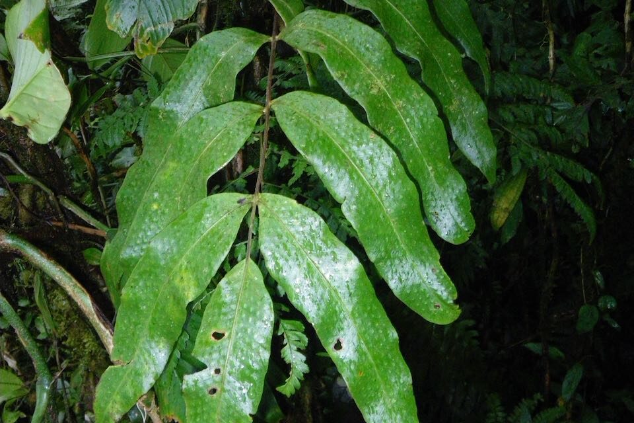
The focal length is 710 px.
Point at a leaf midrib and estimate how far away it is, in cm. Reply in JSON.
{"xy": [374, 193], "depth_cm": 44.1}
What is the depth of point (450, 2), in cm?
54.1
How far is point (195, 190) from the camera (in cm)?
46.6
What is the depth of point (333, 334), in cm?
42.4
